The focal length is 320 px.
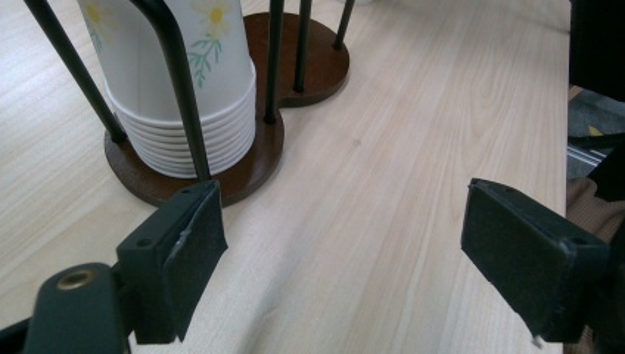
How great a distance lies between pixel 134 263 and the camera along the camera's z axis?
0.063m

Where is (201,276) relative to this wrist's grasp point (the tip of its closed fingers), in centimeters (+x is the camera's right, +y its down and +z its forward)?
(-3.9, 1.9, -3.0)

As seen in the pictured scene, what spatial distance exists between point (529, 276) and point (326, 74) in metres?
0.214

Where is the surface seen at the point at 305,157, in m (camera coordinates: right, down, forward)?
(-0.004, -0.013, 0.213)

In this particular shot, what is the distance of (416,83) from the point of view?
27.2cm

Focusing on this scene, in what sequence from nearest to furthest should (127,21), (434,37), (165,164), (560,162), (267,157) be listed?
(127,21)
(165,164)
(267,157)
(560,162)
(434,37)

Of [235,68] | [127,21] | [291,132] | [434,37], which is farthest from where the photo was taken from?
[434,37]

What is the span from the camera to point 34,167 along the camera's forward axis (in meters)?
0.182

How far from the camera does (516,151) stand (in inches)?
9.62

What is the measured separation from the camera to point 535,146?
25.0 centimetres

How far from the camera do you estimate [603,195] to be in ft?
1.114

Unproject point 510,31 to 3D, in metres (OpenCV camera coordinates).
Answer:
(0.218, -0.158, 0.345)

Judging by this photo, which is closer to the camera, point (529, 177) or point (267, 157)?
point (267, 157)

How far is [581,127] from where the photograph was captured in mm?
1347

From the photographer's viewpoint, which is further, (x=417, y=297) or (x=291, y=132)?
(x=291, y=132)

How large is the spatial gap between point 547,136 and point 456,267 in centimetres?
15.8

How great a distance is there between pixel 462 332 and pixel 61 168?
240 mm

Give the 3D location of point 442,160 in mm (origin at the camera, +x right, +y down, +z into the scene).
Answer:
(95, -12, 229)

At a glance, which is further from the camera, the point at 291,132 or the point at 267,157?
the point at 291,132

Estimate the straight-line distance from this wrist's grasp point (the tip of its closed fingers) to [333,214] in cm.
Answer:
8.2

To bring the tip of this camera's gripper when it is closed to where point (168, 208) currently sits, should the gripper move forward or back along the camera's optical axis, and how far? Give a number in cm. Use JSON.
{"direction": "back", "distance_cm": 3.5}

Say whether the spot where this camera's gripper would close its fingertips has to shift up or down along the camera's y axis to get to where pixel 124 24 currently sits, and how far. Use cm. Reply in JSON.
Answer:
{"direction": "up", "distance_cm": 5.9}

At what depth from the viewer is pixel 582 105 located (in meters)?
1.431

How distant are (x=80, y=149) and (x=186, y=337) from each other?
0.428ft

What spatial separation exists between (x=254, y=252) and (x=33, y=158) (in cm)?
14.2

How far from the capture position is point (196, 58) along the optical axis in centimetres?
12.2

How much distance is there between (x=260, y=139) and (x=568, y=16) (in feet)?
1.400
